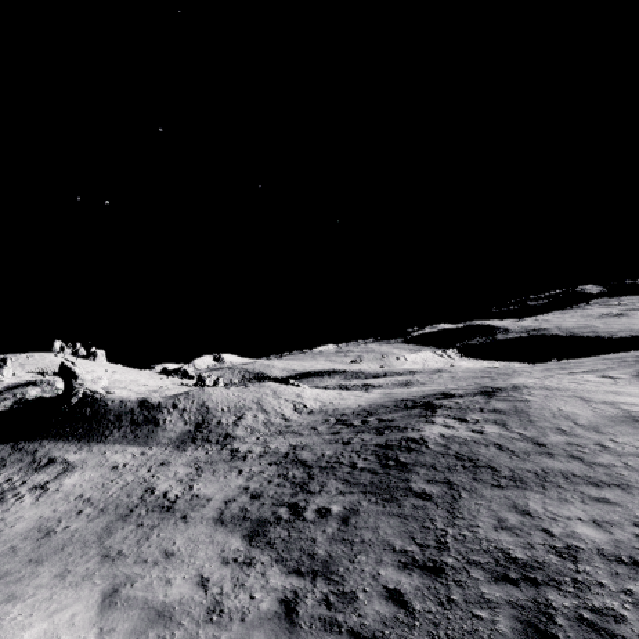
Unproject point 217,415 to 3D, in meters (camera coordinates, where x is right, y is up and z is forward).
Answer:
(-7.05, -6.83, 30.27)

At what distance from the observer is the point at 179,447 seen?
25.1 metres

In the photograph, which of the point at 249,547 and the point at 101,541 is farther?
the point at 101,541

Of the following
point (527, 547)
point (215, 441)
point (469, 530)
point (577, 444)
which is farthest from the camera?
point (215, 441)

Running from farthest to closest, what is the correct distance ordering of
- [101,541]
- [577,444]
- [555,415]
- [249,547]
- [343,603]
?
[555,415]
[577,444]
[101,541]
[249,547]
[343,603]

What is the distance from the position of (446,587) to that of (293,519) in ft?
16.4

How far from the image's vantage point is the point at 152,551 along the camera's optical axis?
36.7 feet

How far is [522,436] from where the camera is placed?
15438 millimetres

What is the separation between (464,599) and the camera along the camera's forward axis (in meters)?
7.45

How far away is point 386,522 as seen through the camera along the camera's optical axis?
1063 cm

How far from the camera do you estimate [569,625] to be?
21.4ft

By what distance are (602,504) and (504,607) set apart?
4.60m

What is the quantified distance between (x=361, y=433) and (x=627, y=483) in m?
10.9

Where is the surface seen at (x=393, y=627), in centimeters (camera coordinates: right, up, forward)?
(119, -502, 707)

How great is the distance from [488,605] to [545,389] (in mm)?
17217

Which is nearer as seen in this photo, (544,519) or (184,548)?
(544,519)

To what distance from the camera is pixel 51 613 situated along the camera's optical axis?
8532mm

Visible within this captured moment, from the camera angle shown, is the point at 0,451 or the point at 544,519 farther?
the point at 0,451

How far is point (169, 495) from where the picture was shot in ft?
53.9

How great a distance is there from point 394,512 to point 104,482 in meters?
15.0

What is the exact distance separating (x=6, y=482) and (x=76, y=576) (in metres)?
16.2

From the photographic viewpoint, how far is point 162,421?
29440 mm

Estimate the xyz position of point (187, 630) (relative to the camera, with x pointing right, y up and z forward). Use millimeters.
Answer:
(-2361, -5581, 7715)
